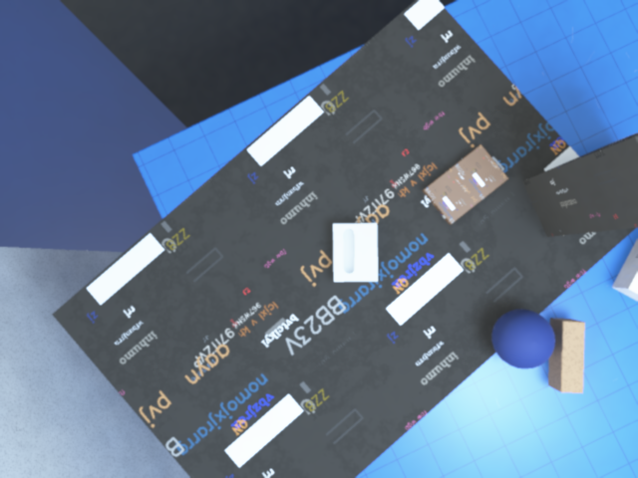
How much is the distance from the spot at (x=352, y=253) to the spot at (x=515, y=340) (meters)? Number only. 0.22
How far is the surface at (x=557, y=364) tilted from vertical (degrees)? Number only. 2
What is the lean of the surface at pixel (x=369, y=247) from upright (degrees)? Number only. 90
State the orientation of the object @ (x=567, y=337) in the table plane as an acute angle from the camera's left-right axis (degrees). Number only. 87
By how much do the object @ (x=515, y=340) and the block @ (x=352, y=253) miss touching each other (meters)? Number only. 0.16
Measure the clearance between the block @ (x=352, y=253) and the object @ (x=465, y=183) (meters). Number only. 0.08
